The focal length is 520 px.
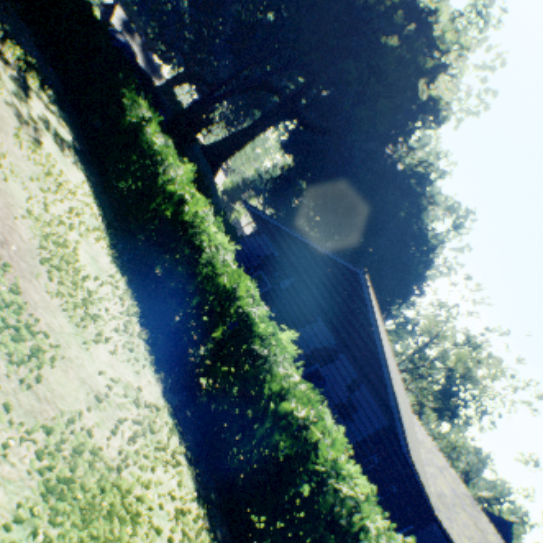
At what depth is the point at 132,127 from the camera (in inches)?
659

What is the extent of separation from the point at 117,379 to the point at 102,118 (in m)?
14.0

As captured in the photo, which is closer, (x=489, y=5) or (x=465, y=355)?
(x=489, y=5)

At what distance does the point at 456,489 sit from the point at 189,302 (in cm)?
2192

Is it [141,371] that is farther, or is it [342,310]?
[342,310]

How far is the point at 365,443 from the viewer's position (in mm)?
17128

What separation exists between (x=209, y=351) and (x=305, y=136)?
49.4m

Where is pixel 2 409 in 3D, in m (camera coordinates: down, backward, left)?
(1.31, -4.70, 2.55)

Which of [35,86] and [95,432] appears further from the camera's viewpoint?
[35,86]

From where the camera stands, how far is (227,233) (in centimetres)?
3340

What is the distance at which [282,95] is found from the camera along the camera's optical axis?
57181 mm

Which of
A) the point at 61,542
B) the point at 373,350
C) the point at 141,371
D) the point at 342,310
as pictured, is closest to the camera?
the point at 61,542

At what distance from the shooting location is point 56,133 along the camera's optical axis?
1375 cm

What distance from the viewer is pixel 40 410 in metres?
5.28

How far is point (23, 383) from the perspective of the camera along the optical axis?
205 inches

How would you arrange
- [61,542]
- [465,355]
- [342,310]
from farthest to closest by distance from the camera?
[465,355] > [342,310] > [61,542]

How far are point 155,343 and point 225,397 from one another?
182 centimetres

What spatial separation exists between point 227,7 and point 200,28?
5.64 metres

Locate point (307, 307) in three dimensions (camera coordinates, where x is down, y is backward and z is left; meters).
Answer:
(1.44, -20.04, -1.30)

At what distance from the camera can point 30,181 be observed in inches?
371

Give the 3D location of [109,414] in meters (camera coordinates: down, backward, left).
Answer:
(1.94, -6.81, 2.20)

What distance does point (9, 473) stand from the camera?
427 cm

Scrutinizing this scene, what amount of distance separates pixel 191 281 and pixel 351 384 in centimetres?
787
